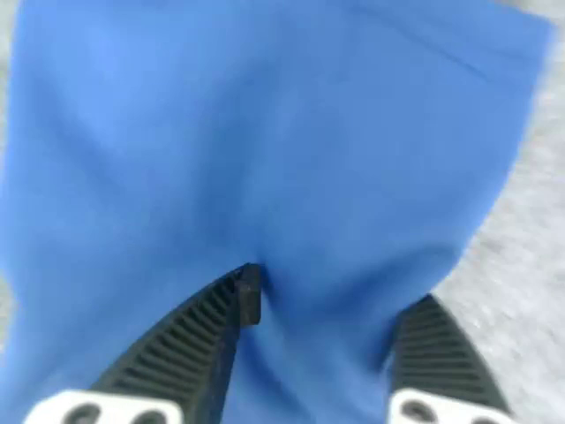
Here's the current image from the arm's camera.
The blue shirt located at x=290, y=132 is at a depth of 5.0 inches.
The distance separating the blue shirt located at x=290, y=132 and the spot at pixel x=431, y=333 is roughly 2.8 inches.
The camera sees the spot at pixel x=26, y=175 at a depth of 4.9 inches.
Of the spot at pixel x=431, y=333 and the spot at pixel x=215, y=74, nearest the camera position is the spot at pixel x=431, y=333.
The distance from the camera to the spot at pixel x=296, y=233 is 5.1 inches.
